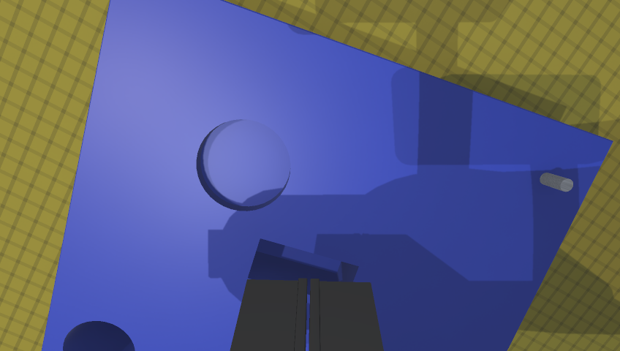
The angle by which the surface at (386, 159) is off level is 0 deg.
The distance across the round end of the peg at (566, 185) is 0.2 in.
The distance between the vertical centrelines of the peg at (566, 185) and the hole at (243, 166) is 4.7 in.
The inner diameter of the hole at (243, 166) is 1.4 in.
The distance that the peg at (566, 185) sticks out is 0.4 in.
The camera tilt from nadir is 13 deg.
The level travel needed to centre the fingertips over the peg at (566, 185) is 3.9 in.
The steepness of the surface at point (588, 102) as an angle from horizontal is 0 deg.
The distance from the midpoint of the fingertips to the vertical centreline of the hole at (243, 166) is 1.6 in.
